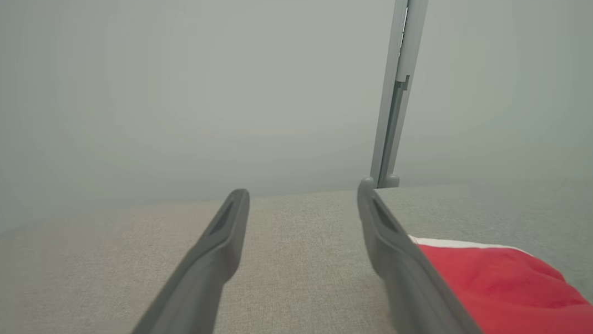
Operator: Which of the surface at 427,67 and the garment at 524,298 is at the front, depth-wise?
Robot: The garment at 524,298.
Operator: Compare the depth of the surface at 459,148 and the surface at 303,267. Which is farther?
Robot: The surface at 459,148.
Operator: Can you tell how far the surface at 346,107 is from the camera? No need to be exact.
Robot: 65 centimeters.
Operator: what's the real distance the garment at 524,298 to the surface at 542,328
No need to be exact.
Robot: 4 centimeters.
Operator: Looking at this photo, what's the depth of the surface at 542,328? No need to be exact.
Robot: 14 centimeters.
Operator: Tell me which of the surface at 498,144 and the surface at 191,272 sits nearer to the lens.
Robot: The surface at 191,272.
